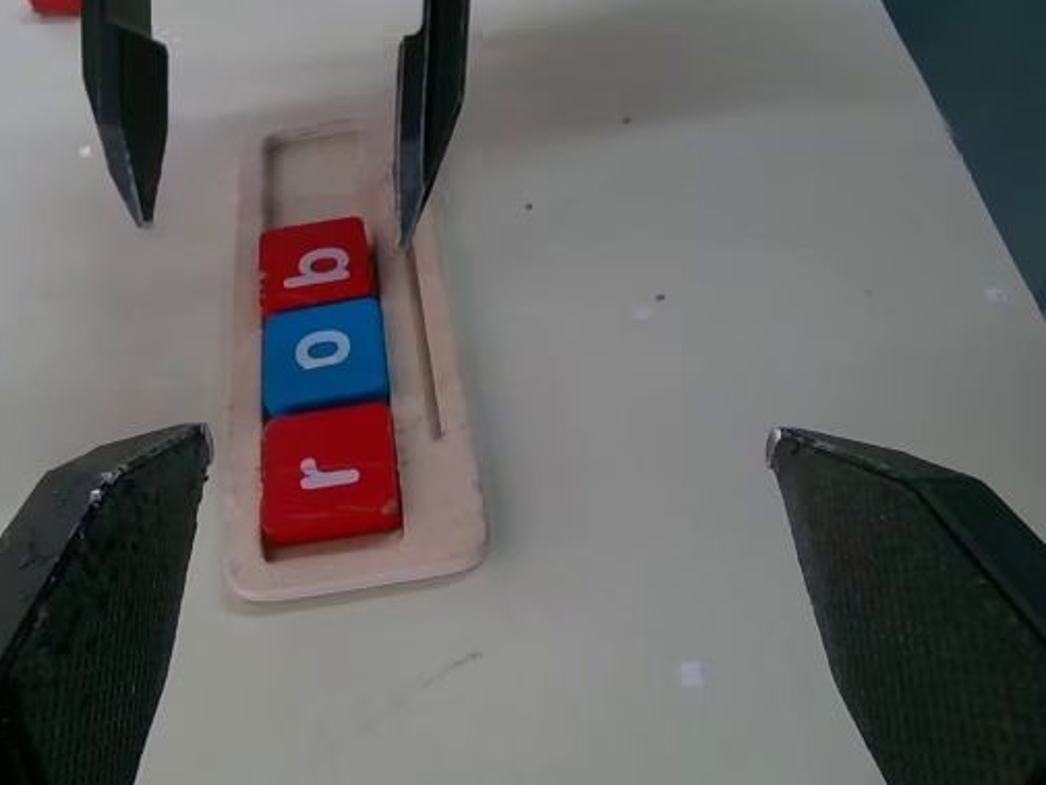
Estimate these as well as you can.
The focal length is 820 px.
### Quick check: the red block near (330, 460) wider than 5.5 centimeters?
no

### what is distance of the red block near (330, 460) to the camera
Use centimetres. Leave out the unit.
18.1

